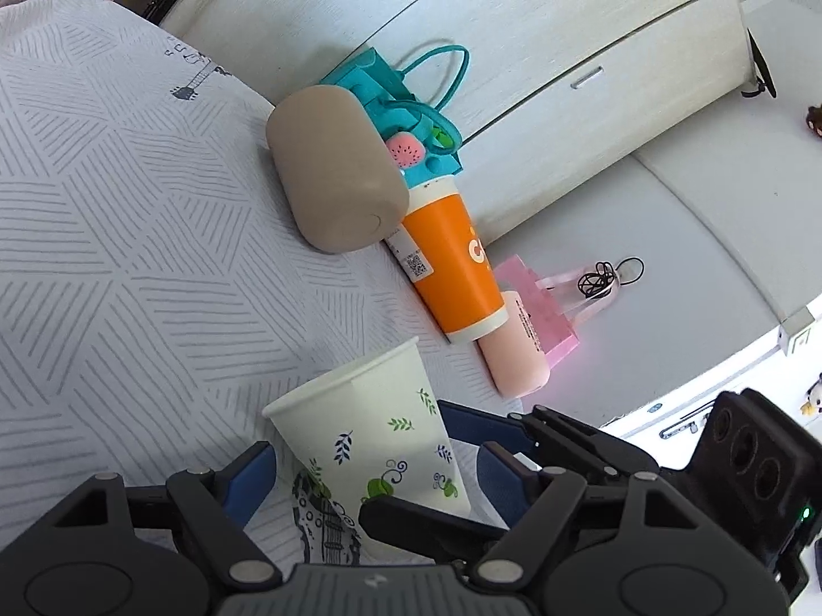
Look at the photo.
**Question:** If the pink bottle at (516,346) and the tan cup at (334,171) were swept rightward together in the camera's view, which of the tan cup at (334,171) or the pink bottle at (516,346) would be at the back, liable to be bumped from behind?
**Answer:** the tan cup

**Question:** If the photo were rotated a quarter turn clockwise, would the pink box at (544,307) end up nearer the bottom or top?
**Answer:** bottom

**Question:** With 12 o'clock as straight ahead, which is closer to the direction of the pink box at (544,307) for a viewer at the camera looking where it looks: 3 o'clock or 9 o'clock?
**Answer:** 3 o'clock

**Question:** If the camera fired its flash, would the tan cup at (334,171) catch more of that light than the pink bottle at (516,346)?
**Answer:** yes

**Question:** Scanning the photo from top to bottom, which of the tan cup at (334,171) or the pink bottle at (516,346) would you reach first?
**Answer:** the tan cup

